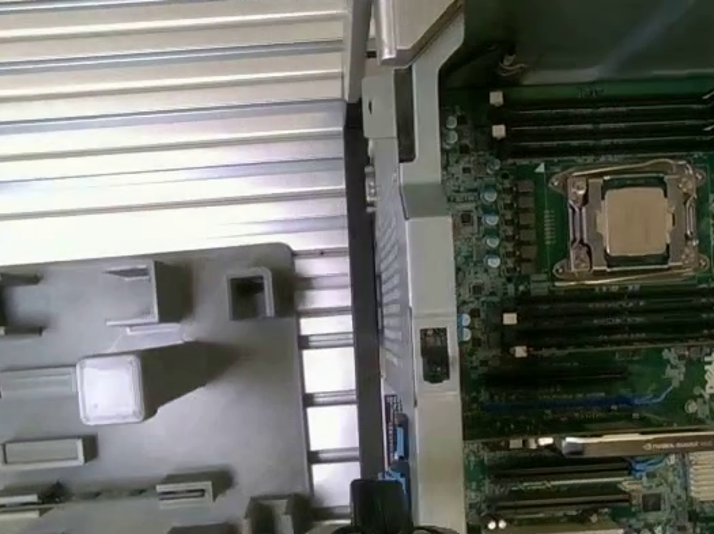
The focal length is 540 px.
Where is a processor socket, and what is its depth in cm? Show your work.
Pixel: (631, 211)
Edge pixels: (570, 225), (695, 217)
Size in the image = √((695 - 570)² + (225 - 217)²) = 125 px
Physical size ≈ 8.0 cm
Distance from the camera = focal length · physical size / size in the image = 540 · 8.0 / 125 = 34.6 cm
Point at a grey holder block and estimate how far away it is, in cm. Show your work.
Pixel: (124, 386)
Edge pixels: (138, 350), (147, 418)
Size in the image = √((147 - 138)² + (418 - 350)²) = 69 px
Physical size ≈ 2.8 cm
Distance from the camera = focal length · physical size / size in the image = 540 · 2.8 / 69 = 21.9 cm
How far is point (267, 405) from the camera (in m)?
0.359
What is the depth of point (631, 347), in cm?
30.9
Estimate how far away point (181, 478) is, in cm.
34.6
